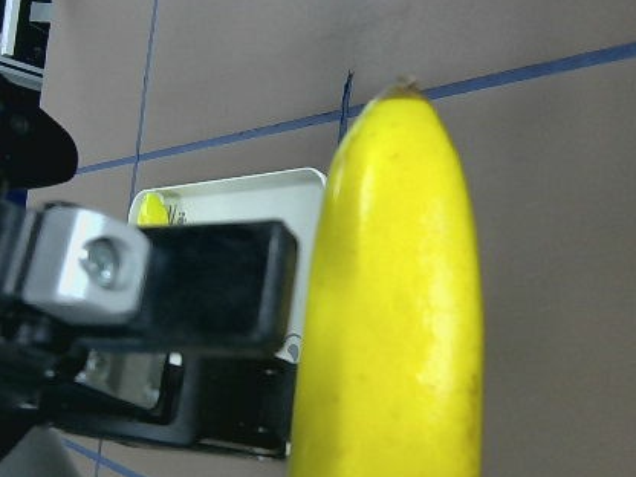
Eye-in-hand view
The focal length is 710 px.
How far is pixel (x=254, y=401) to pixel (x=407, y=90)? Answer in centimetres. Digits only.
10.2
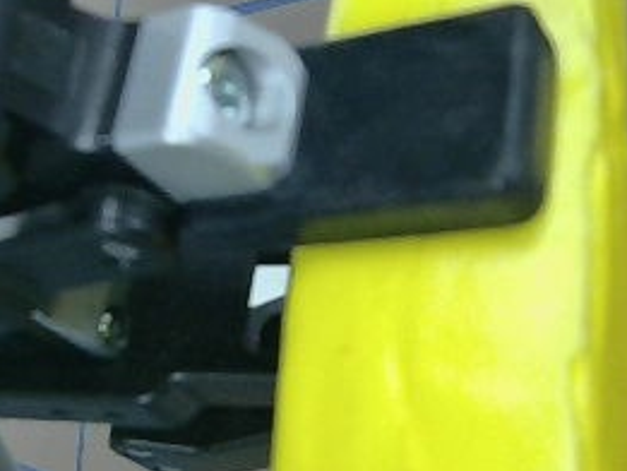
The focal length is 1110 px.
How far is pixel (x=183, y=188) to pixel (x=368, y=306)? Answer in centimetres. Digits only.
3.1
